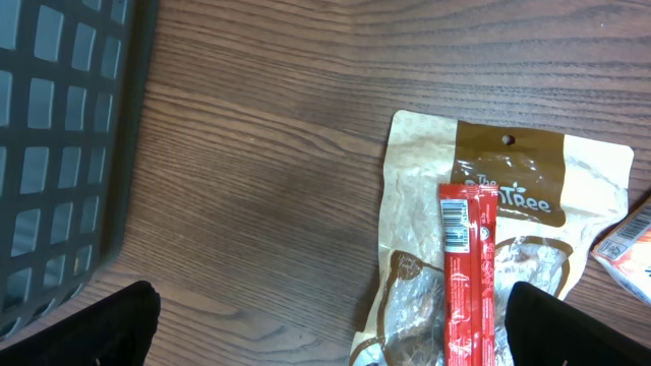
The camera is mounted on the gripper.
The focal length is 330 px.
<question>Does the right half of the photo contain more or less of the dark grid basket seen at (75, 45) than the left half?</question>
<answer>less</answer>
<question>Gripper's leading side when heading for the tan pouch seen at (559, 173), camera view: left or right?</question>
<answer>right</answer>
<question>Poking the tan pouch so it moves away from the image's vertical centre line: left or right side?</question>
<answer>left</answer>
